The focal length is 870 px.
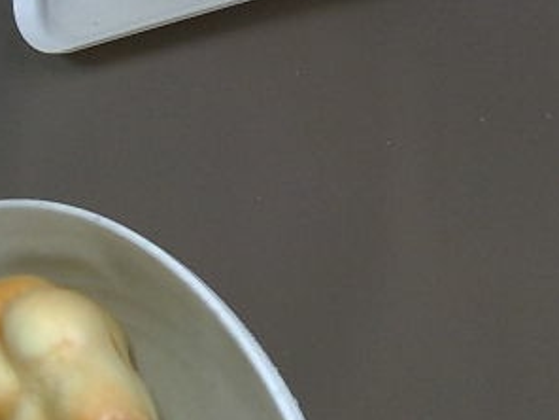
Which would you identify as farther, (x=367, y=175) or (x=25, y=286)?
(x=367, y=175)

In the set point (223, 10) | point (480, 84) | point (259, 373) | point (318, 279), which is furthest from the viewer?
point (223, 10)

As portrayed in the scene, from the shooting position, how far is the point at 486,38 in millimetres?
369

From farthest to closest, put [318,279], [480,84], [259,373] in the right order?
[318,279], [480,84], [259,373]

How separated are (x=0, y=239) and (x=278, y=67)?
224 mm

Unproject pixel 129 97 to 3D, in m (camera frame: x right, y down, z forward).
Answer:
(-0.080, -0.060, 0.460)

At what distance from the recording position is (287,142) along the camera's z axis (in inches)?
16.24

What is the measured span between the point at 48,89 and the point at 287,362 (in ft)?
0.687

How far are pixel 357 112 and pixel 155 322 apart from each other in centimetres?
21.4

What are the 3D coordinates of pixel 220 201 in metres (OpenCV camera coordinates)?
(-0.029, -0.004, 0.429)

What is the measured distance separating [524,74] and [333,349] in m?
0.145

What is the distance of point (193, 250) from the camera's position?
43.6 cm

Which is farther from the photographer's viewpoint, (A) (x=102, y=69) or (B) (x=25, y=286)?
(A) (x=102, y=69)

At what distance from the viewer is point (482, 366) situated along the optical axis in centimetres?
36.3

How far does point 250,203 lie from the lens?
0.421 m

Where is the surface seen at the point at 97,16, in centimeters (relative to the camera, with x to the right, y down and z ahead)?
(-9.9, -10.5, 47.2)

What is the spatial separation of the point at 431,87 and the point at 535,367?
12.4 cm

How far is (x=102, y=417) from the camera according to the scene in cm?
19.7

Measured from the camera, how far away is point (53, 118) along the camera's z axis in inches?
19.10

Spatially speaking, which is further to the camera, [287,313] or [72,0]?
[72,0]

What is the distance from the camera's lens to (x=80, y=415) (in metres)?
0.198

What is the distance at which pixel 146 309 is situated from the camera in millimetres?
205
